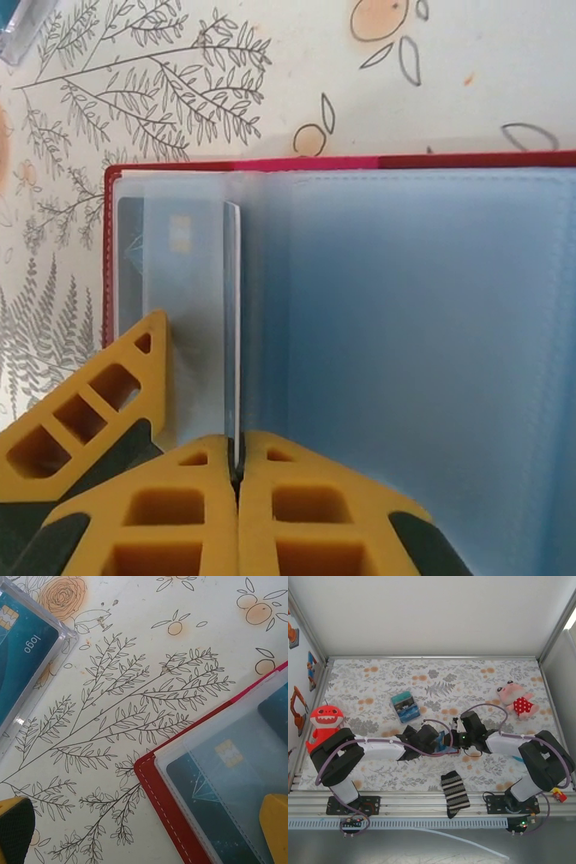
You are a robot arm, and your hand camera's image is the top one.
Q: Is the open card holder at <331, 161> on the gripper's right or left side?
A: right
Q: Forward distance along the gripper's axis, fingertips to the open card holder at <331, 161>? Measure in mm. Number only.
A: 41
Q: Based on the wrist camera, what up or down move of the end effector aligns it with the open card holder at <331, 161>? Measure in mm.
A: up by 50
